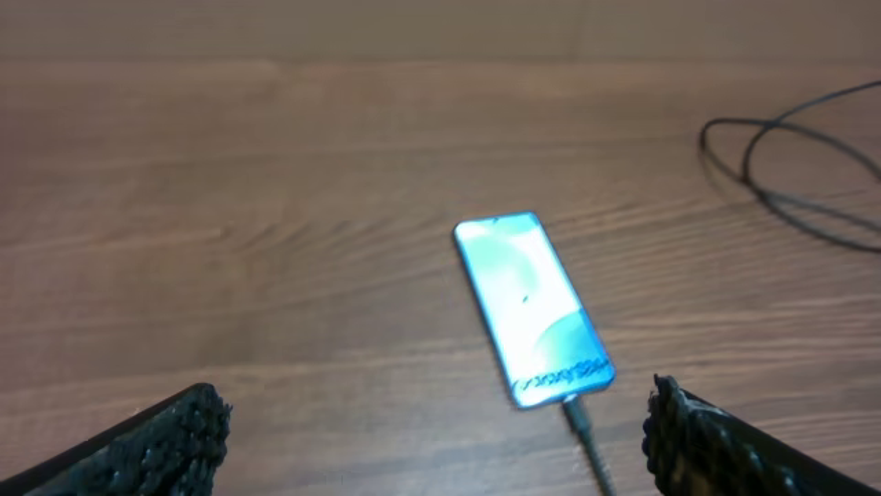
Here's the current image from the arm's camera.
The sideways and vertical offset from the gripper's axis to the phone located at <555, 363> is 8 cm to the right and 13 cm down.
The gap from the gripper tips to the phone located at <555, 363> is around 23 cm.
